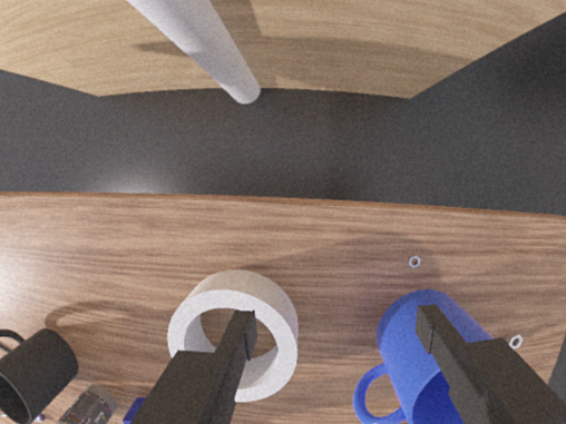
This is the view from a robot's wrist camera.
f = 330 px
Is the gripper currently to the right of the nut at (x=417, y=262), so that it must move left?
no
Is the gripper currently to the right of the surface at (x=496, y=219), so that it must move left?
no
Is the gripper currently to the right of the mug at (x=28, y=373), so that it must move left?
yes
